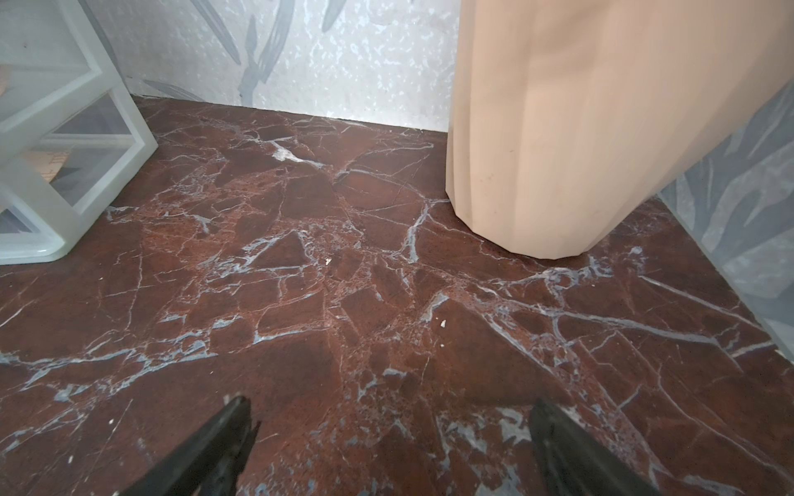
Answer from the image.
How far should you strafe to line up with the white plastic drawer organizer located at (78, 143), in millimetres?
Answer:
347 mm to the left
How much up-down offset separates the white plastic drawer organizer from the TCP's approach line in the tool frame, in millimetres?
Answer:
48 mm up
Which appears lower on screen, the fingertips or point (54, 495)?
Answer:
point (54, 495)
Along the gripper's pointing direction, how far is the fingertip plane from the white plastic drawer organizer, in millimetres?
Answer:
roughly 261 mm
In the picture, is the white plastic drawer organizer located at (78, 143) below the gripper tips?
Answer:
no
